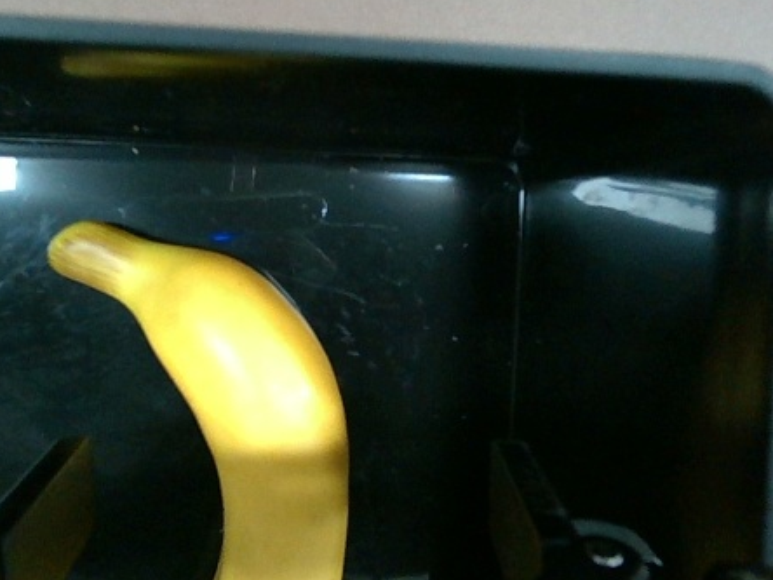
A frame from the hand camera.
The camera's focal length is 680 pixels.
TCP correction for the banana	left by 1.2cm / up by 3.0cm
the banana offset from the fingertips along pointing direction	0.5cm
